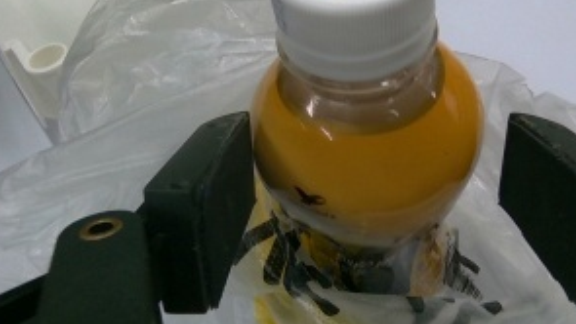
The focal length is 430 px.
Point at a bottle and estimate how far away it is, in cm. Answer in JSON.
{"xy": [368, 108], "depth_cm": 7.6}
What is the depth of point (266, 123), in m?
0.089
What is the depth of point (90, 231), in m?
0.065
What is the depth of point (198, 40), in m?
0.178
